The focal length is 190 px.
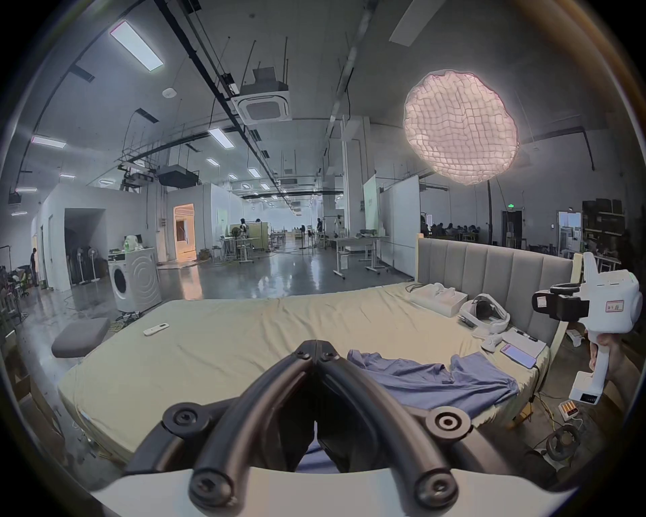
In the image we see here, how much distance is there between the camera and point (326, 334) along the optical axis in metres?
0.771

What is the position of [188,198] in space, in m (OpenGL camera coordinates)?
(-5.237, 2.376, -6.010)

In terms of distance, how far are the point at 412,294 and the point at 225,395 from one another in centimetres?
102.7

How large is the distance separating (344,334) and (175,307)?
1.121 m

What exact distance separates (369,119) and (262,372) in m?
7.882

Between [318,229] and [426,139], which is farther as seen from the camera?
[318,229]

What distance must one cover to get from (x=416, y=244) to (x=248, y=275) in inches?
145.49

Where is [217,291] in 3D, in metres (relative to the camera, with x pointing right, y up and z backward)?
(-1.858, -0.572, -2.998)

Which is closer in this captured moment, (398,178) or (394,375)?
(394,375)

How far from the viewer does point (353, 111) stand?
5.336 meters

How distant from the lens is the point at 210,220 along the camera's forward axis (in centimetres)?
625.5

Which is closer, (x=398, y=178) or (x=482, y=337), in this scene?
(x=482, y=337)

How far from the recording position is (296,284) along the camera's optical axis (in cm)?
332.2

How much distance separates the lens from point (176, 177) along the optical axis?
5.052 meters

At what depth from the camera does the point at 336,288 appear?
2967mm

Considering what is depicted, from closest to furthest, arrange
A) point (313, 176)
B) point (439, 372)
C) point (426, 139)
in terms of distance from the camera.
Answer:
1. point (439, 372)
2. point (426, 139)
3. point (313, 176)

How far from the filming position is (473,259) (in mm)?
827

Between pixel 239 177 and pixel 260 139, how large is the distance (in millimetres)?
1800

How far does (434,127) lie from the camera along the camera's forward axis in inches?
37.54

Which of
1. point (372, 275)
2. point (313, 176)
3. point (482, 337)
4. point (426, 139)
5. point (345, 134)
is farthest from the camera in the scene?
point (313, 176)

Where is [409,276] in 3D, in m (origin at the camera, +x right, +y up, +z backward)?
(1.588, -0.315, -3.291)

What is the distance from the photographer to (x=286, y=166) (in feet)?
24.182

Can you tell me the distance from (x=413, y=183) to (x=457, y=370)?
310.6cm
